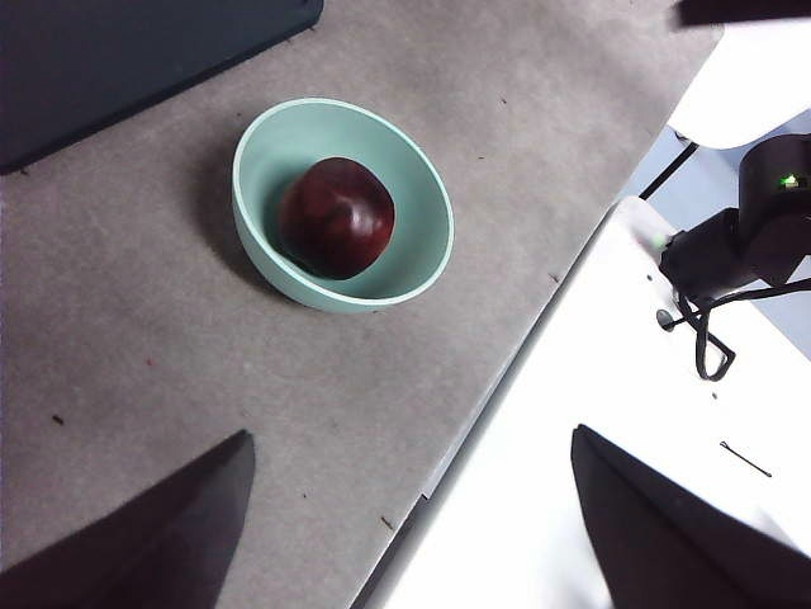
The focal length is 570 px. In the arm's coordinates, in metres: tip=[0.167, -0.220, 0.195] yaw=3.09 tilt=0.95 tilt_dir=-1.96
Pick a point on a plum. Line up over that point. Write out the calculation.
Plum: pixel (337, 215)
Going straight down, the gripper lands at: (256, 545)
Gap right in the picture ≈ 0.009 m
Gap up in the picture ≈ 0.146 m
Picture right, in the arm's axes = (cos(yaw), sin(yaw)) = (cos(3.09), sin(3.09)) = (-0.999, 0.052)
Picture up, in the arm's axes = (-sin(yaw), cos(yaw)) = (-0.052, -0.999)
Move = gap right * picture right + gap up * picture up = 0.009 * (-0.999, 0.052) + 0.146 * (-0.052, -0.999) = (-0.017, -0.145) m
Target = tip + move = (0.167, -0.220) + (-0.017, -0.145) = (0.150, -0.365) m
Length of the move = sqrt((-0.017)^2 + (-0.145)^2) = 0.146 m
Already lined up (within 0.02 m)? 0.146 >= 0.02, so no
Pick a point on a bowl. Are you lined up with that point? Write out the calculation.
Bowl: pixel (273, 152)
Going straight down, the gripper lands at: (256, 545)
Gap right in the picture ≈ -0.024 m (measured in the arm's xy plane; from this camera angle, the point appears right of the landing spot)
Gap up in the picture ≈ 0.192 m
Picture right, in the arm's axes = (cos(yaw), sin(yaw)) = (cos(3.09), sin(3.09)) = (-0.999, 0.052)
Picture up, in the arm's axes = (-sin(yaw), cos(yaw)) = (-0.052, -0.999)
Move = gap right * picture right + gap up * picture up = -0.024 * (-0.999, 0.052) + 0.192 * (-0.052, -0.999) = (0.014, -0.193) m
Target = tip + move = (0.167, -0.220) + (0.014, -0.193) = (0.181, -0.413) m
Length of the move = sqrt(0.014^2 + (-0.193)^2) = 0.194 m
Lined up (within 0.02 m)? 0.194 >= 0.02, so no
